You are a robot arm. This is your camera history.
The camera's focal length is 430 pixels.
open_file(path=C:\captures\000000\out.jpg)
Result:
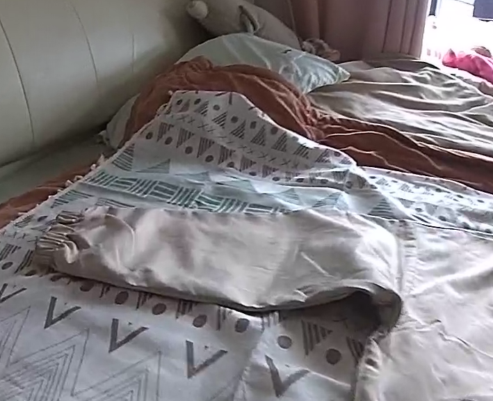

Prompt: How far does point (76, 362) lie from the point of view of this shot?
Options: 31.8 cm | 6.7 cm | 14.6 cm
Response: 31.8 cm

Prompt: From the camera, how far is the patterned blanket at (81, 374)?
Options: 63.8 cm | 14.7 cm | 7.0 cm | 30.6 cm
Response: 30.6 cm

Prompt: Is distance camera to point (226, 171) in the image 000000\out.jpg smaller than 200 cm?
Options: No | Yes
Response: Yes

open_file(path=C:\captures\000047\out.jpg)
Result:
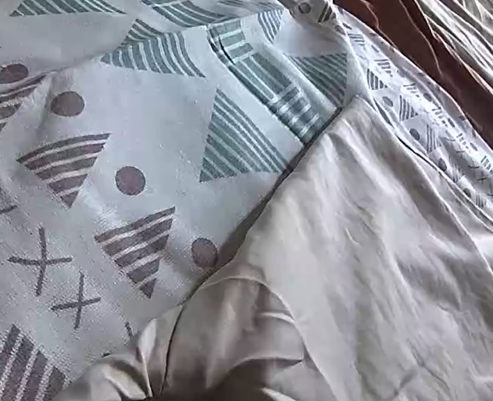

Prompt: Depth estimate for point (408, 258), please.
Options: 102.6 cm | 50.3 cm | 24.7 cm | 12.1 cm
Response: 24.7 cm

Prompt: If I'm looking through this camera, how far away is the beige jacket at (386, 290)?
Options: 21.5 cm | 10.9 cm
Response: 21.5 cm

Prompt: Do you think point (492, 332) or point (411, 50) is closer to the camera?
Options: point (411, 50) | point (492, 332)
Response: point (492, 332)

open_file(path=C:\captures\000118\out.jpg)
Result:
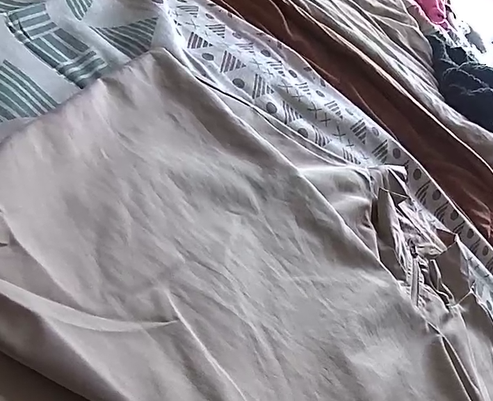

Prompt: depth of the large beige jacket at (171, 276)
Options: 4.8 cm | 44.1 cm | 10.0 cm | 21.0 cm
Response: 21.0 cm

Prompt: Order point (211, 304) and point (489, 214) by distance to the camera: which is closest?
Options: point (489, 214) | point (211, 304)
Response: point (211, 304)

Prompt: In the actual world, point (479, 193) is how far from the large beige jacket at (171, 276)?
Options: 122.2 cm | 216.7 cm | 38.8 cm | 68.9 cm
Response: 68.9 cm

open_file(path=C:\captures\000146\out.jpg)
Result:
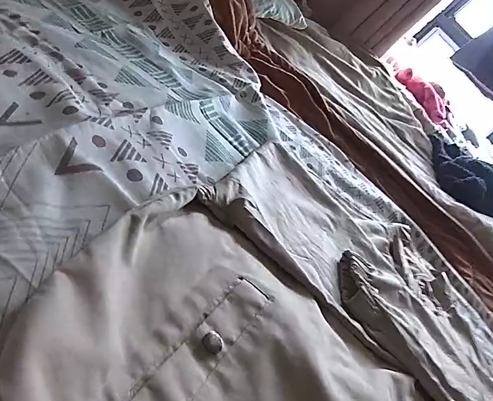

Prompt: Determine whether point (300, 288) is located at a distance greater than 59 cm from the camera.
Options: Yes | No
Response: No

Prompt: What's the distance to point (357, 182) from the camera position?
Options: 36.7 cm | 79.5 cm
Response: 79.5 cm

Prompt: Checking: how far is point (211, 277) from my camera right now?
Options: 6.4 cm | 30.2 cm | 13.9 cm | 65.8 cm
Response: 30.2 cm

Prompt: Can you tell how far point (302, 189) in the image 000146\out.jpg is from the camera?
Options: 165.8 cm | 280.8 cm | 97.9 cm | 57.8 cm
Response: 57.8 cm

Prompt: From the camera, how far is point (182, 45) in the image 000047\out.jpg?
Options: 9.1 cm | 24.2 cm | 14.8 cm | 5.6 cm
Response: 24.2 cm

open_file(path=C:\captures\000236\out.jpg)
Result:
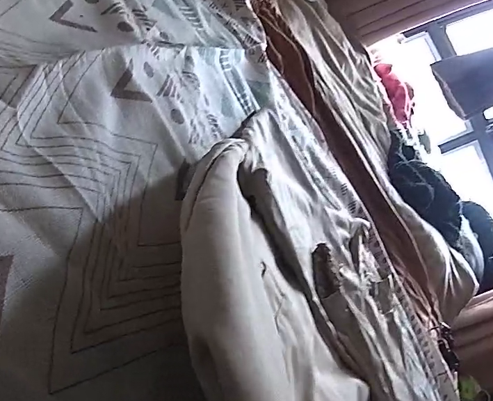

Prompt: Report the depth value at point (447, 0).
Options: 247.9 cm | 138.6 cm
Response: 138.6 cm

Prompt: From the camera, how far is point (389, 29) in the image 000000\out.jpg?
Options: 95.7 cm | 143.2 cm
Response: 143.2 cm

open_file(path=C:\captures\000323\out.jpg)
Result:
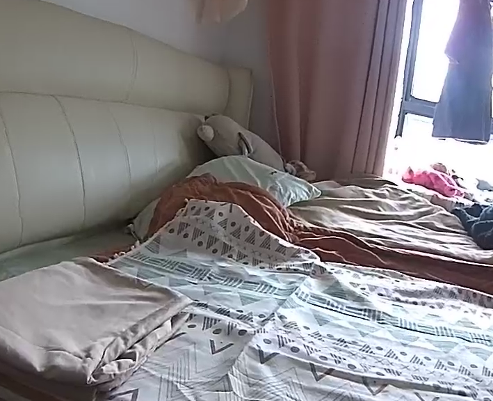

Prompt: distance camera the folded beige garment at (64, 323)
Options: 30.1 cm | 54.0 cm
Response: 54.0 cm

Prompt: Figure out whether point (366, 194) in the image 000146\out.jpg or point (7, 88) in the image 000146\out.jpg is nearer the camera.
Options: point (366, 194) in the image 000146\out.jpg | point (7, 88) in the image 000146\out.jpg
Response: point (7, 88) in the image 000146\out.jpg

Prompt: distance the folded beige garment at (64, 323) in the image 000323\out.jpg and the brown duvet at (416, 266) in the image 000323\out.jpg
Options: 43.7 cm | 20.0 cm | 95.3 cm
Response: 95.3 cm

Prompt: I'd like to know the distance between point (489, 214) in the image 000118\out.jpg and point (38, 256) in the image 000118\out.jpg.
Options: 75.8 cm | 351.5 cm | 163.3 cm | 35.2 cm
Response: 75.8 cm

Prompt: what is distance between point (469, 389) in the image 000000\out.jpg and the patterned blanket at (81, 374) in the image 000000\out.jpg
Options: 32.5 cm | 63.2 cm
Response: 32.5 cm

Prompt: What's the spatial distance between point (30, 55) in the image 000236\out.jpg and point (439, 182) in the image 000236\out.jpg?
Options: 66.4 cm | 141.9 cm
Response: 141.9 cm

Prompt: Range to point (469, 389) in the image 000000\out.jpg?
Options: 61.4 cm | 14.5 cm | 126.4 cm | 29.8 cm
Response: 29.8 cm

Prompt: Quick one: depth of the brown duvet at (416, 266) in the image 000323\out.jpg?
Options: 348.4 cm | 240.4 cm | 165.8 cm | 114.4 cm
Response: 114.4 cm

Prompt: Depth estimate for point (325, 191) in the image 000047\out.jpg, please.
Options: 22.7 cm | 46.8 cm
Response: 22.7 cm

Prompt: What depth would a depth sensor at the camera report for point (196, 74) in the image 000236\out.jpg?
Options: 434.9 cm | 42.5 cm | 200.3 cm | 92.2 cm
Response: 42.5 cm

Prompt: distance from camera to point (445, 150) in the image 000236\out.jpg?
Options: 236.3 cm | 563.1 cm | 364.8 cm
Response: 236.3 cm

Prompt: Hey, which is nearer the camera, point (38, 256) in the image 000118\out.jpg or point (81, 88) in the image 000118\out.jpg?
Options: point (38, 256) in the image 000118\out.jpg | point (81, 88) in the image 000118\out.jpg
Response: point (38, 256) in the image 000118\out.jpg

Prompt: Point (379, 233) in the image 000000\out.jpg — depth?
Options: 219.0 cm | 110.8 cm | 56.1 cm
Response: 56.1 cm

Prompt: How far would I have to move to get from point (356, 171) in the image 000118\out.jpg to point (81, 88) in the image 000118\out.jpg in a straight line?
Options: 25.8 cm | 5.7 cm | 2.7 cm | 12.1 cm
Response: 25.8 cm

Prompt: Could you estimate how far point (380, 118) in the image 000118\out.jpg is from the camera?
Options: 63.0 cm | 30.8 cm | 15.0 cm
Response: 63.0 cm

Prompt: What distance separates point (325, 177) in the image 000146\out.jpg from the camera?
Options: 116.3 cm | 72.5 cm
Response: 72.5 cm

